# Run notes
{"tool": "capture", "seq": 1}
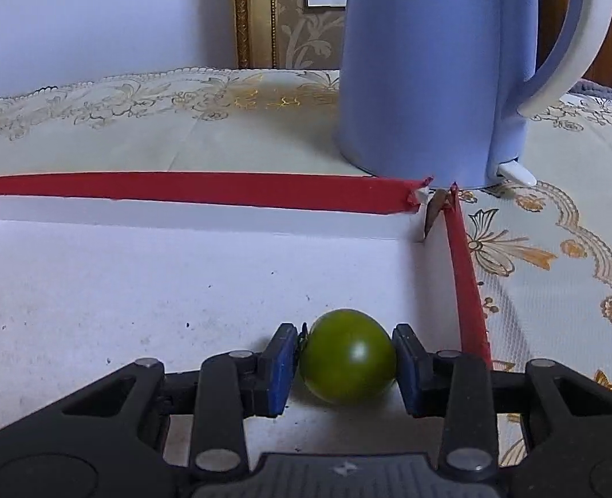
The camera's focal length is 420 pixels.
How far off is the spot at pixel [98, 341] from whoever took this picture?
17.6 centimeters
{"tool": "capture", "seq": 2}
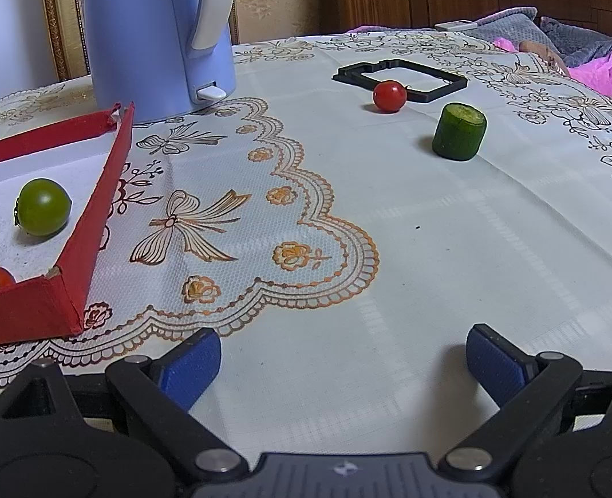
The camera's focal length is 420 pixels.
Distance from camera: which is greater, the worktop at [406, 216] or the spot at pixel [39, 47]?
the spot at pixel [39, 47]
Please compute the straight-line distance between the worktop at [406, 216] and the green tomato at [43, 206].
20.3 centimeters
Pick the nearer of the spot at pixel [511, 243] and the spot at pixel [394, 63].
the spot at pixel [511, 243]
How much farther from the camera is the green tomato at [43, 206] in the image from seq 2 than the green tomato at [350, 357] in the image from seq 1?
8.8 centimeters
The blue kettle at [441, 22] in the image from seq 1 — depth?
21.1 centimeters
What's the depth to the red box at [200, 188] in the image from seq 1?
22.4 centimeters
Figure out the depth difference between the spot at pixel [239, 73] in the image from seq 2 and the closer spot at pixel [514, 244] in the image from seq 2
25.2 centimeters
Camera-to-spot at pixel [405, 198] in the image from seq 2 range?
23.4 centimeters
